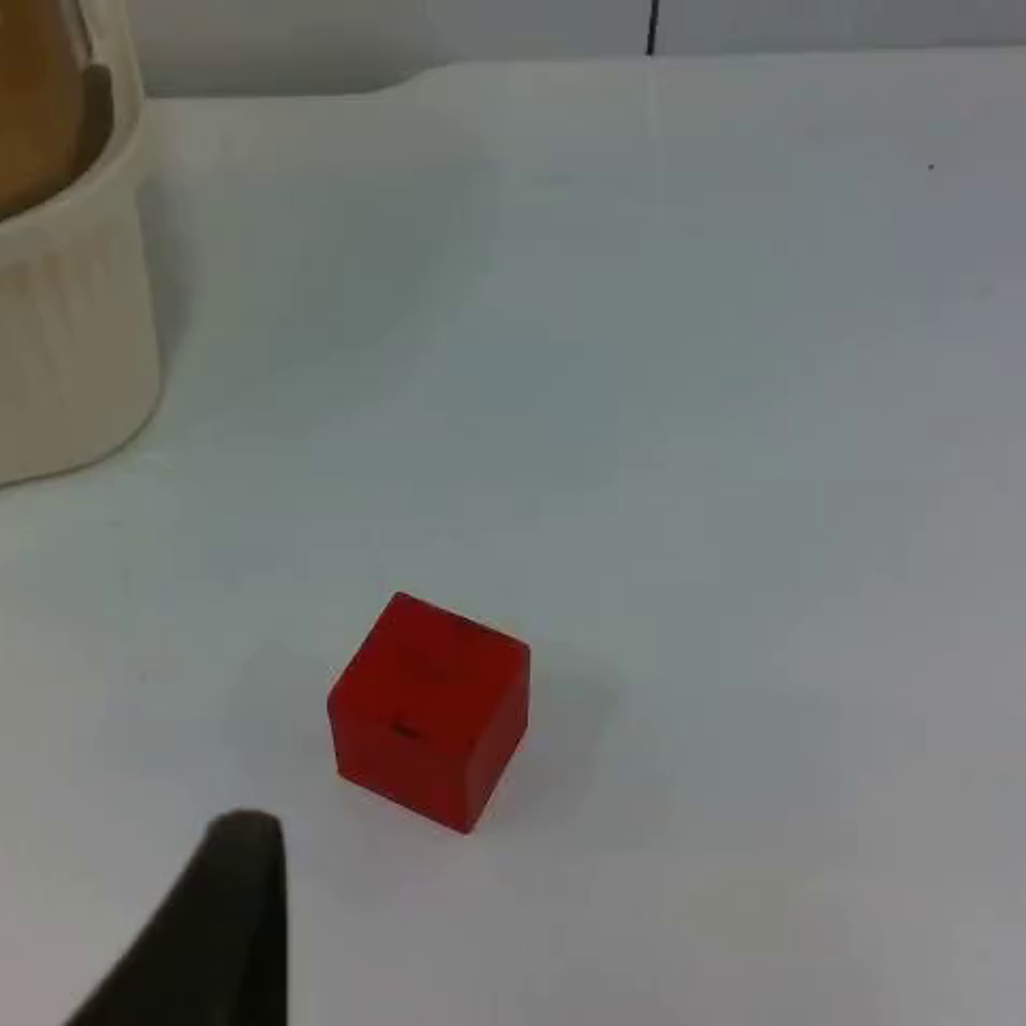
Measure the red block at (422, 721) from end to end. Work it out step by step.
Physical size: about 6.4 cm
Endpoints: (386, 797), (472, 619)
Apparent size = sqrt((472 - 386)^2 + (797 - 619)^2) = 198 px
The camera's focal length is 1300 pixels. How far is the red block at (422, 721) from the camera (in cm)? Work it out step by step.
Depth = focal length * physical size / apparent size = 1300 * 6.4 / 198 = 42.0 cm
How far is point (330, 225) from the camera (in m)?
0.64
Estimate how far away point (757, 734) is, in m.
0.44
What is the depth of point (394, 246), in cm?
62.9
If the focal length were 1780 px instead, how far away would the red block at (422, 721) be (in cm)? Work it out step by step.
Depth = focal length * physical size / apparent size = 1780 * 6.4 / 198 = 57.5 cm
